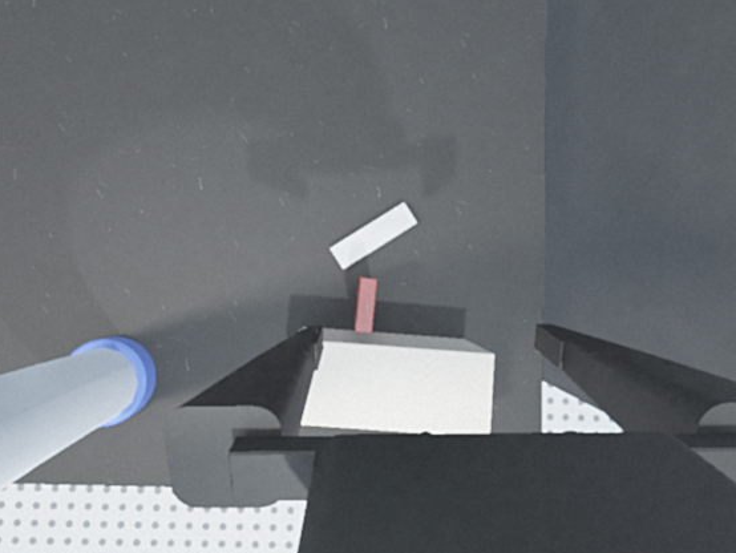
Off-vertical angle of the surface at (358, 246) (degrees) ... 90
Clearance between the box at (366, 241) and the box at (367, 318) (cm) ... 1.9
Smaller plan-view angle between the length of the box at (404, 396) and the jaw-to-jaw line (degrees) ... 5
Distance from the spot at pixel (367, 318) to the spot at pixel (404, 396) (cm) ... 8.0
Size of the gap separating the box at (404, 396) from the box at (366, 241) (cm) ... 6.9
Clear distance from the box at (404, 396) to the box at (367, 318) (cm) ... 1.2
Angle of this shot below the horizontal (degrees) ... 87
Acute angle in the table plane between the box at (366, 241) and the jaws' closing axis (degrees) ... 32
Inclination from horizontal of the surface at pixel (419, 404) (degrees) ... 0
